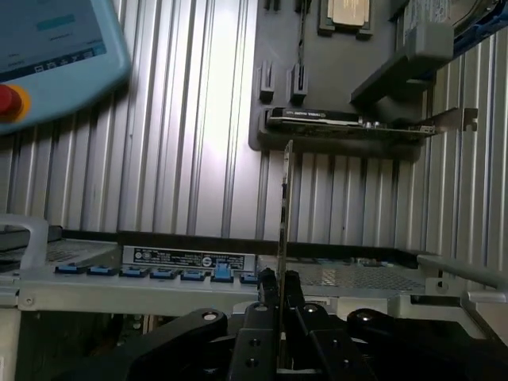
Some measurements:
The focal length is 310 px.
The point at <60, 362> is 10.7 centimeters above the table.
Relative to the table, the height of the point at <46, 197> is 0.0 centimeters.
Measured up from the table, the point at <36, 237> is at 13.1 centimeters.
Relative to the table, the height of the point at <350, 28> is 1.9 centimeters.
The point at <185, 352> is 26.4 centimeters above the table.
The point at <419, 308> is 15.1 centimeters above the table.
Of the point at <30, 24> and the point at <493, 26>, the point at <30, 24> is lower.
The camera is 35.9 centimeters above the table.
